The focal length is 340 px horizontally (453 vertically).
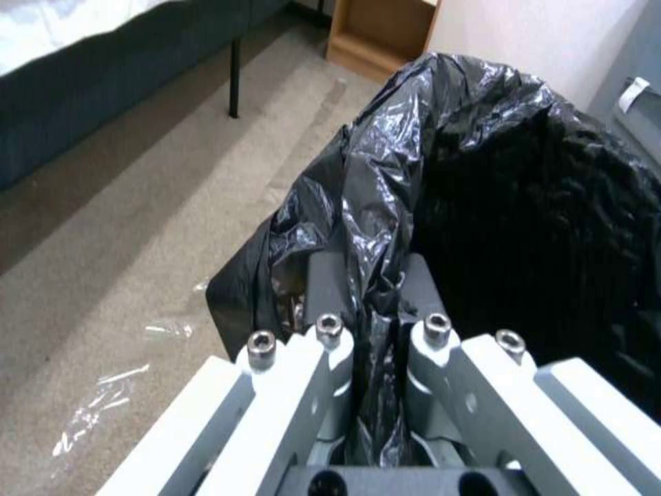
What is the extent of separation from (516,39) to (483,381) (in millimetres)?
1866

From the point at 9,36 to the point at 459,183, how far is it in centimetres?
38.5

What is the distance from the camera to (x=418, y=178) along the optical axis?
13.1cm

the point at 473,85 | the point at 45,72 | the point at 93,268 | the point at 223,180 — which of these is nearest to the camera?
the point at 473,85

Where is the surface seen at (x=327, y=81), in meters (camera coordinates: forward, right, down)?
(1.291, -0.012, -0.480)

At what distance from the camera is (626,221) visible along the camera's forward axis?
167 mm

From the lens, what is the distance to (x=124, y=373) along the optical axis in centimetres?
46.5

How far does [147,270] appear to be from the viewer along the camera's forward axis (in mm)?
576

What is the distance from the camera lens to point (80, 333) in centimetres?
47.9

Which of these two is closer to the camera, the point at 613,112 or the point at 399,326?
the point at 399,326

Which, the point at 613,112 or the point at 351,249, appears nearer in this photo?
the point at 351,249

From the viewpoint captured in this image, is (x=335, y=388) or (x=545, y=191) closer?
(x=335, y=388)

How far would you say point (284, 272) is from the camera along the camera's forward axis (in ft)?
0.451

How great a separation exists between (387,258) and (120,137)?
856 mm

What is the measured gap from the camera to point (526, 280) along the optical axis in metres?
0.196

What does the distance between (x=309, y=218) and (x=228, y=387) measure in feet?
0.242

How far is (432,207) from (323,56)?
4.651 feet

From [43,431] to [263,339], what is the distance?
467 millimetres

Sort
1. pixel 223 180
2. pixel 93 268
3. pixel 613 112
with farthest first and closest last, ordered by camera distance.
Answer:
pixel 613 112 → pixel 223 180 → pixel 93 268

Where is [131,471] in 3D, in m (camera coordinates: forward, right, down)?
(0.061, -0.037, 0.031)

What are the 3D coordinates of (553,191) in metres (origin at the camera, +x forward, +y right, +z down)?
(0.177, 0.118, -0.022)

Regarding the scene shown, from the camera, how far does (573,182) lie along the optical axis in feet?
0.565

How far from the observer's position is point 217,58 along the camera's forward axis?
1163 millimetres
